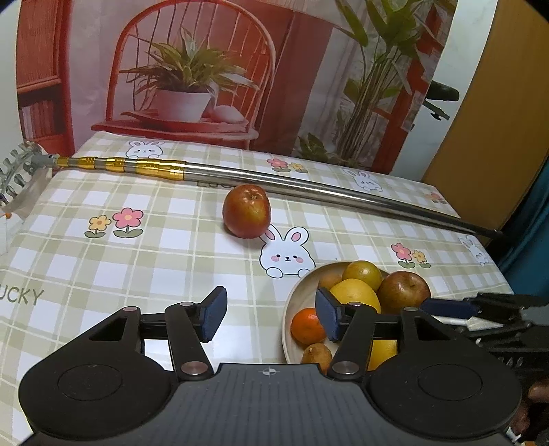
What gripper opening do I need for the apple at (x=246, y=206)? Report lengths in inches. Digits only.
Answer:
2.3
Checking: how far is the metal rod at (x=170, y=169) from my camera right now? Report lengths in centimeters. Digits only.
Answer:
35.8
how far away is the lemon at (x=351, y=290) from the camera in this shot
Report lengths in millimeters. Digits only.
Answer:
227
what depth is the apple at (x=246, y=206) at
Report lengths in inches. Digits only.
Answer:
11.4
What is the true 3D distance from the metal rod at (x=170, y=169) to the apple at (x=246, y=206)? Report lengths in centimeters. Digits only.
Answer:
15.4
